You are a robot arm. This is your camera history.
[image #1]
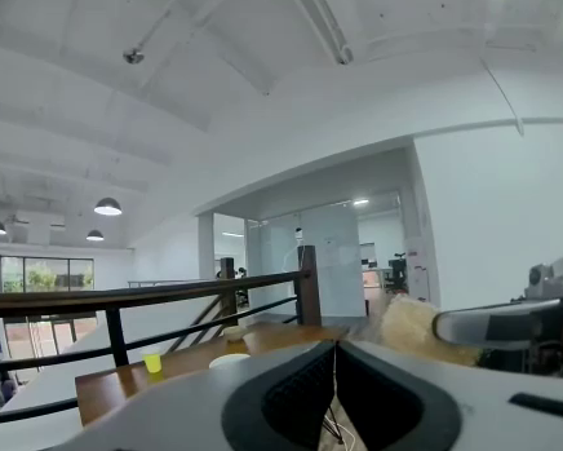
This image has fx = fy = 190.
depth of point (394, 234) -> ~3.28 metres
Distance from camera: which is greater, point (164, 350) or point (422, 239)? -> point (422, 239)
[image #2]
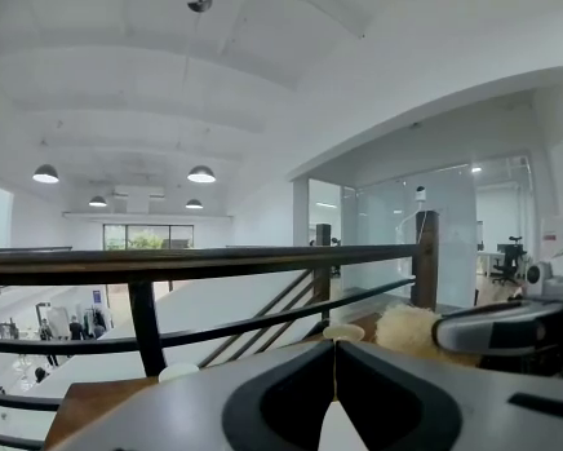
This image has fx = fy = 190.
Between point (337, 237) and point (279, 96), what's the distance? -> ~3.05 metres
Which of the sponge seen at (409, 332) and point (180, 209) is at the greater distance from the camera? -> point (180, 209)
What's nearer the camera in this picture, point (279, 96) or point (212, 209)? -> point (279, 96)
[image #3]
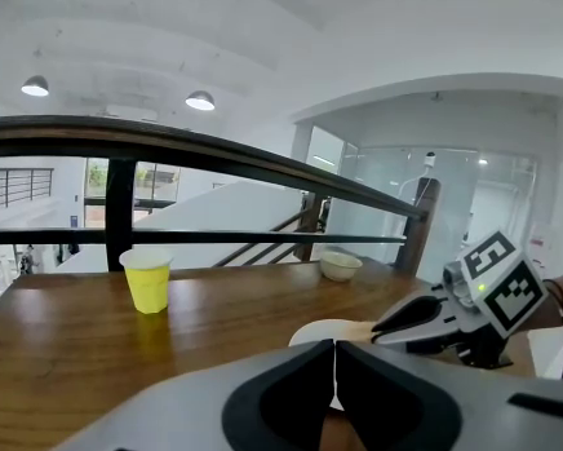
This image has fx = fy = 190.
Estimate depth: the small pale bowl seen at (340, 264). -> ~0.48 metres
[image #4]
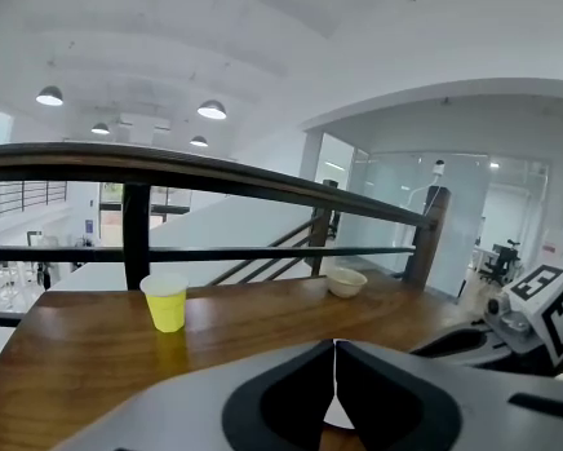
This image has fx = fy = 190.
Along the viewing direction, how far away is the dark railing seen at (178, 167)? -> ~0.43 metres
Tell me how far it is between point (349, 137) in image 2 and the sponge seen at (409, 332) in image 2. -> ~2.24 metres
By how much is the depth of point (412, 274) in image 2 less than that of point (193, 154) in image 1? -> 2.65 metres
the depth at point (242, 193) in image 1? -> ~2.90 metres
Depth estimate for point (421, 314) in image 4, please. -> ~0.39 metres
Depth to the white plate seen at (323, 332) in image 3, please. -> ~0.24 metres
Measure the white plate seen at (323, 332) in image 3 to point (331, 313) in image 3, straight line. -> ~0.07 metres
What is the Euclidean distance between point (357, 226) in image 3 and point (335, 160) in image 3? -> ~1.53 metres
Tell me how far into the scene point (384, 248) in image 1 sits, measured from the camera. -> ~3.36 metres
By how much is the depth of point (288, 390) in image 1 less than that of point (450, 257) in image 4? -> 2.28 metres
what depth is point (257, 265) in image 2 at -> ~0.59 metres
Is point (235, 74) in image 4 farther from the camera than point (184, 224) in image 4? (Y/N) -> Y
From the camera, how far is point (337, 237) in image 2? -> ~4.22 metres
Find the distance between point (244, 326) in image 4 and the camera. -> ~0.32 metres
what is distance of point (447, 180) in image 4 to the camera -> ~2.46 metres
